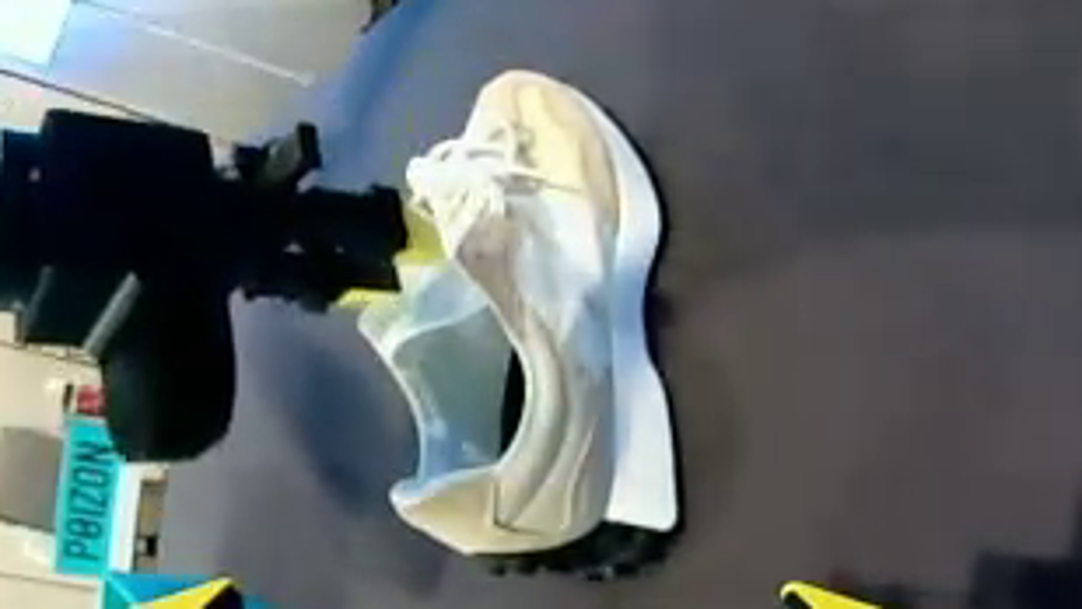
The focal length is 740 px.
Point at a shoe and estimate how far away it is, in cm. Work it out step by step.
Location: (537, 204)
Opposite edges: (358, 324), (642, 306)
Apparent size = sqrt((642 - 358)^2 + (324 - 306)^2) = 285 px
Physical size ≈ 13.9 cm
Distance from the camera = focal length * physical size / apparent size = 740 * 13.9 / 285 = 36.1 cm
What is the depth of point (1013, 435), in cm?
22.0
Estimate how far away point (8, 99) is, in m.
1.835
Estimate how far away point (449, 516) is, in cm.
30.0
